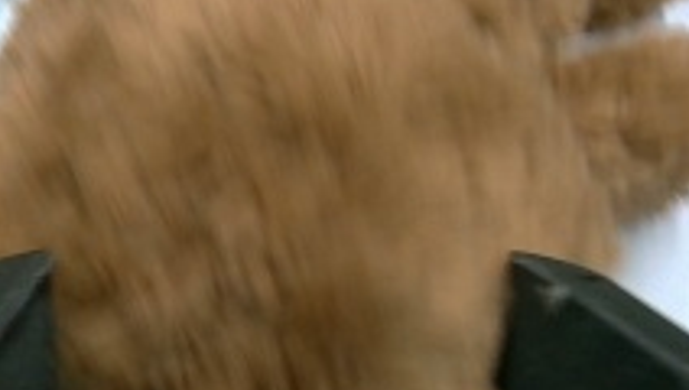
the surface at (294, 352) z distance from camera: 8.4 centimeters.
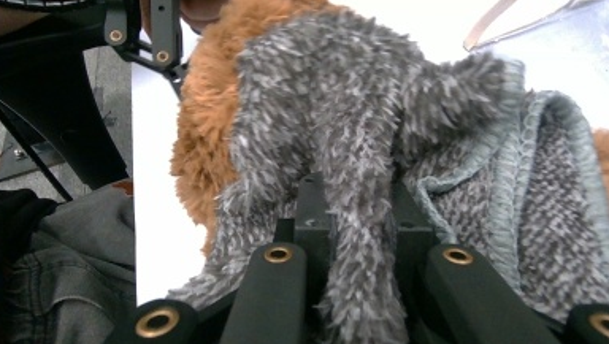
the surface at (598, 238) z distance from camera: 8.3 centimeters.
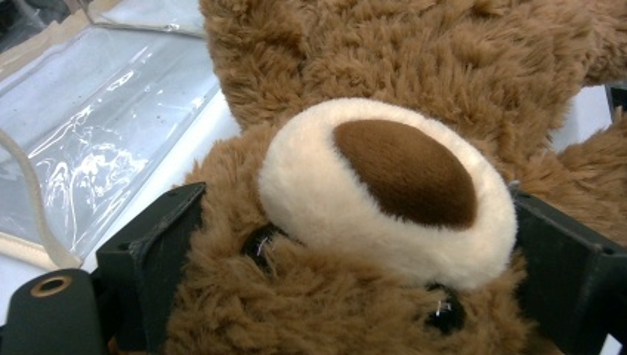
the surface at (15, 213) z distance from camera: 20.9 centimeters.
